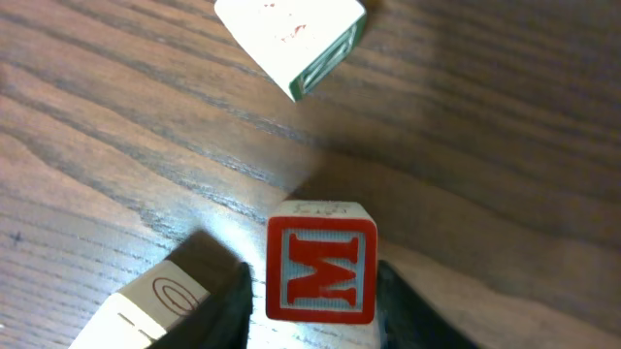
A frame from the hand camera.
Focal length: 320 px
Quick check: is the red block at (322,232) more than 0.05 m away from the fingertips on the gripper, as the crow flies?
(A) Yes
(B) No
(B) No
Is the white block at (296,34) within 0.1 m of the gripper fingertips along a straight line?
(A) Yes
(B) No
(A) Yes
